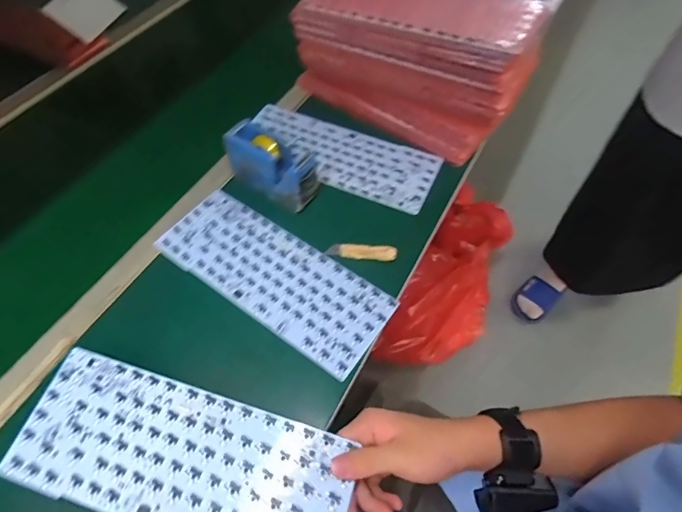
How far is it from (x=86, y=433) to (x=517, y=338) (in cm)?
136.0

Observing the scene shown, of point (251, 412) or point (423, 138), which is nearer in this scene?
point (251, 412)

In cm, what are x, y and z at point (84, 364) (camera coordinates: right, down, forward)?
(-26.5, 11.2, 41.2)

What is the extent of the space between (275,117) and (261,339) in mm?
372

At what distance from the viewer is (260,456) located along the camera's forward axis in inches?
14.84

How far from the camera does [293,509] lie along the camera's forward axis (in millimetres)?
358

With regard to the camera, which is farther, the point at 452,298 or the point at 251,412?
the point at 452,298

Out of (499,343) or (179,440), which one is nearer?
(179,440)

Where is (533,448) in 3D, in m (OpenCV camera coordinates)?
(0.176, 0.178, 0.404)

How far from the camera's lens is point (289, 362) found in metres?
0.539

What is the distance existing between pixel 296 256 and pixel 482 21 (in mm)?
388

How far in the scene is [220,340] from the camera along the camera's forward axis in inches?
20.56

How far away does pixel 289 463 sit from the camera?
376 mm

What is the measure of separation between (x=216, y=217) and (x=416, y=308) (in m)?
0.741

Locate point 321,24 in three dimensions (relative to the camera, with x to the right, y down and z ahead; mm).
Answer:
(-29, -330, 599)

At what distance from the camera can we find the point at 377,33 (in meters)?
0.568

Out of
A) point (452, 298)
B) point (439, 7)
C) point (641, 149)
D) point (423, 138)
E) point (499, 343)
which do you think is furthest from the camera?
point (499, 343)

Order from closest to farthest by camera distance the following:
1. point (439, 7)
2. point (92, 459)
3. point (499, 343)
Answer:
point (92, 459)
point (439, 7)
point (499, 343)

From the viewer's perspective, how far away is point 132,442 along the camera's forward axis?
377mm

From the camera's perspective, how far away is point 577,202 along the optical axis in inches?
44.52

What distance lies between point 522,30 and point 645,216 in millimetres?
760

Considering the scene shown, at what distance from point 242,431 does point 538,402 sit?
4.464ft

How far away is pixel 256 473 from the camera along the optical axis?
370 mm
